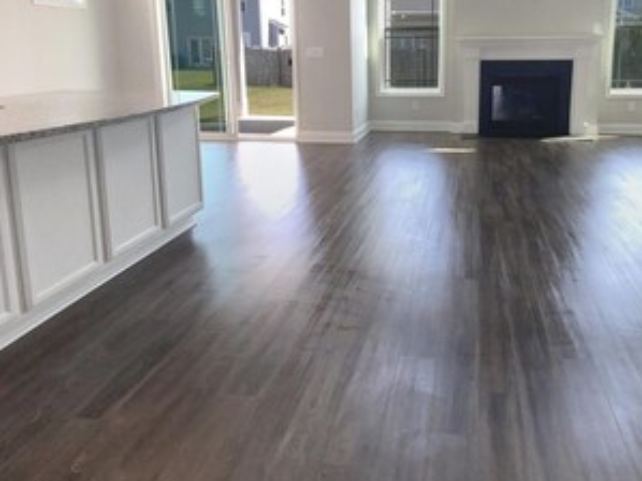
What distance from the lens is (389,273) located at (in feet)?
10.2

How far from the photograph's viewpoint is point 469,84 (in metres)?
7.21

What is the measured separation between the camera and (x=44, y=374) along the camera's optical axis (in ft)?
8.00

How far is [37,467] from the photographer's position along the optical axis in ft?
6.35

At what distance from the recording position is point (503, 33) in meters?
7.05

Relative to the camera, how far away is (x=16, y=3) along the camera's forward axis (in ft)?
18.9

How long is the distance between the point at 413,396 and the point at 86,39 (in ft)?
21.2

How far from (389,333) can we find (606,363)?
90 cm

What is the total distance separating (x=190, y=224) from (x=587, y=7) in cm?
599

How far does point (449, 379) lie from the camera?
2.17m

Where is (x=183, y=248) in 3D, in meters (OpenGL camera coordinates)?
(-0.84, -0.01, -3.73)

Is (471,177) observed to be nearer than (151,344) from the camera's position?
No

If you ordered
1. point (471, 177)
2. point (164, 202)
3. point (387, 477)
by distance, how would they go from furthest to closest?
point (471, 177) → point (164, 202) → point (387, 477)

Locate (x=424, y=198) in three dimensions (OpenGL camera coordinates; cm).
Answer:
(89, 37, -454)

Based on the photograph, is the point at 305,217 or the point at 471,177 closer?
the point at 305,217

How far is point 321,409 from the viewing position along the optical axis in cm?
207

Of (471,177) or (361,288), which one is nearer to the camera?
(361,288)

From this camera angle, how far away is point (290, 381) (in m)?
2.25

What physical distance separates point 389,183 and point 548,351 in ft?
9.57

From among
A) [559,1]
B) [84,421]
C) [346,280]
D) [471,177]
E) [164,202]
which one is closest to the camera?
[84,421]

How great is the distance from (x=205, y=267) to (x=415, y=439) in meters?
1.86

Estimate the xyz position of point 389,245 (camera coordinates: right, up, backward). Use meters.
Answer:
(0.46, -0.01, -3.51)

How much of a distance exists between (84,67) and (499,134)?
5.36 metres
